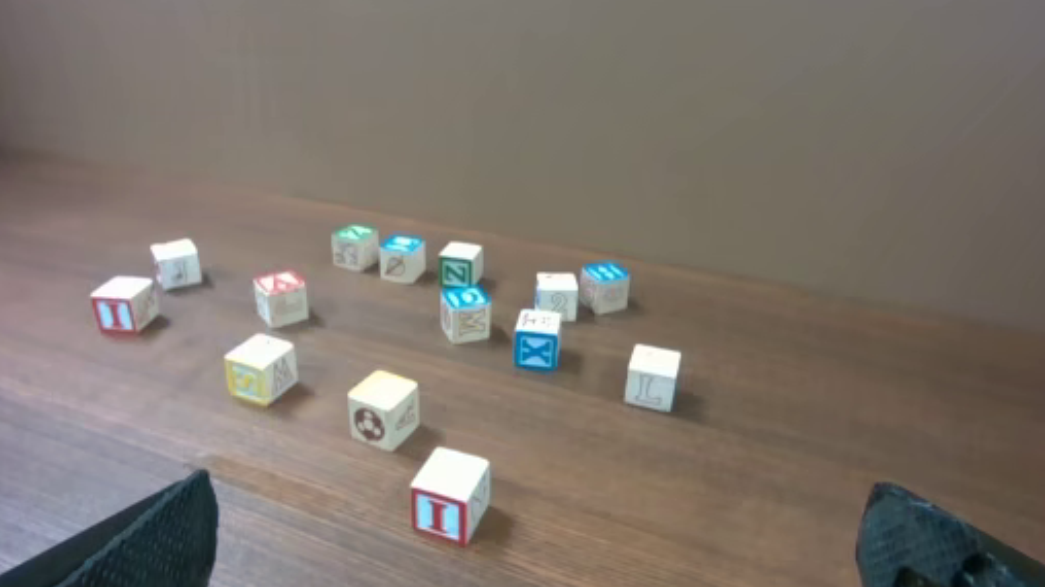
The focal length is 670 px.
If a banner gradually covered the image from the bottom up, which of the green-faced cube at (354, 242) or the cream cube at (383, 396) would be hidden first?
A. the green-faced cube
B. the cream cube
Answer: B
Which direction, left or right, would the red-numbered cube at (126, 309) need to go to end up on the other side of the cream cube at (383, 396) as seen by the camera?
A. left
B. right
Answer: B
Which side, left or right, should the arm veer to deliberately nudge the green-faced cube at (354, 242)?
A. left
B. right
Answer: A
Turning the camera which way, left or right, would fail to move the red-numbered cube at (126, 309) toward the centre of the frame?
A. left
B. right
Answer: B
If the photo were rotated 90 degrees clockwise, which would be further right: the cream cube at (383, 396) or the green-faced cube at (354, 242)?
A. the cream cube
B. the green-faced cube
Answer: B
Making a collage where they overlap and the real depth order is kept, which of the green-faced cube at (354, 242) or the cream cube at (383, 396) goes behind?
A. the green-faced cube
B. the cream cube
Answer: A
